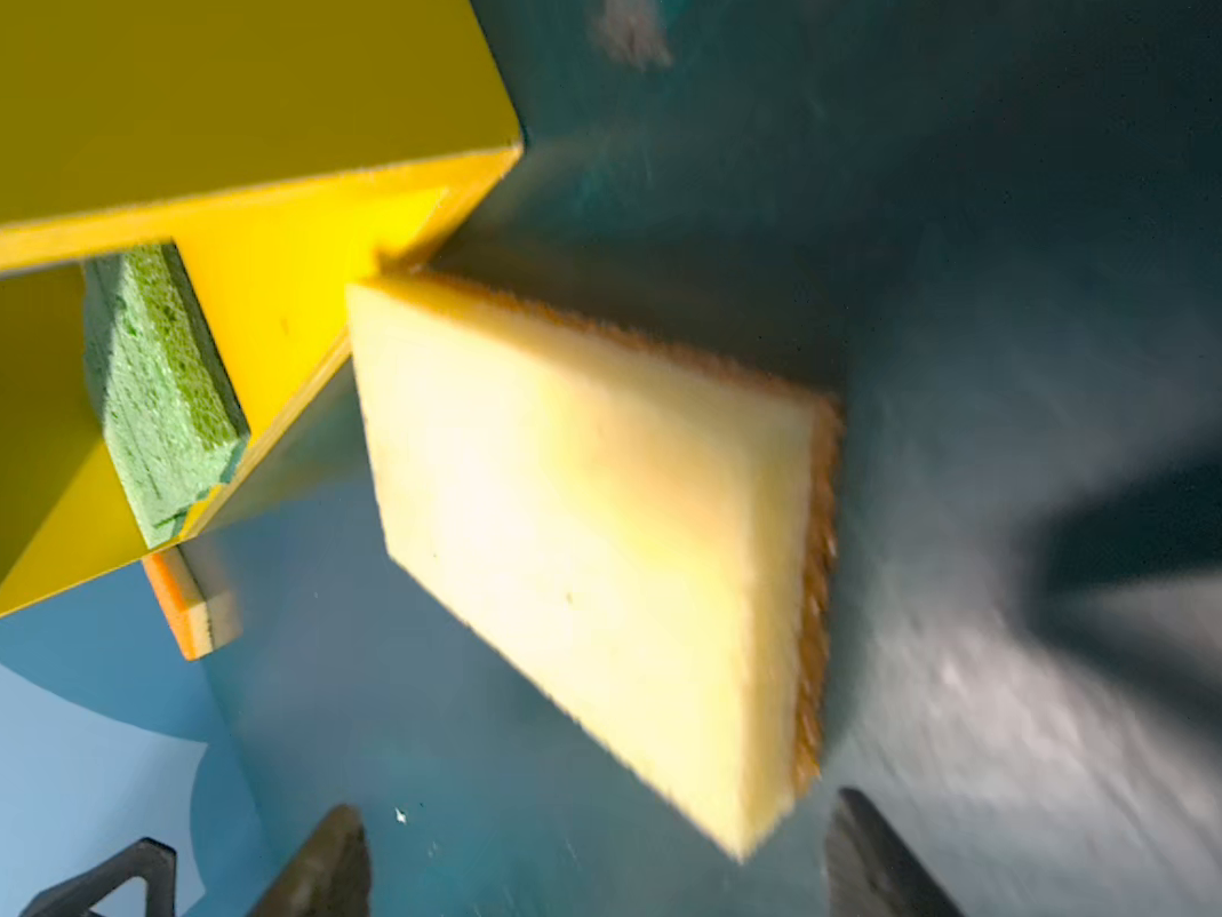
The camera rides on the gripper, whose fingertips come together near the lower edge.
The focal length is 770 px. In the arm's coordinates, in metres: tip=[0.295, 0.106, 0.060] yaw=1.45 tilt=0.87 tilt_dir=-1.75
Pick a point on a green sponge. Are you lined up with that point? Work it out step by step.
Green sponge: at (173, 423)
Going straight down, the gripper lands at: (742, 700)
Error right in the image ≈ -0.280 m
Error up in the image ≈ -0.056 m, ignoring height (the point only appears above the landing spot because of the viewpoint)
Image right, in the arm's axes = (cos(yaw), sin(yaw)) = (cos(1.45), sin(1.45)) = (0.121, 0.993)
Image up, in the arm's axes = (-sin(yaw), cos(yaw)) = (-0.993, 0.121)
Move = error right × image right + error up × image up = -0.280 × (0.121, 0.993) + (-0.056) × (-0.993, 0.121) = (0.022, -0.285) m
Target = tip + move = (0.295, 0.106) + (0.022, -0.285) = (0.317, -0.179) m
Distance to move = √(0.022² + (-0.285)²) = 0.286 m
Lined up (within 0.02 m)? 0.286 ≥ 0.02, so no
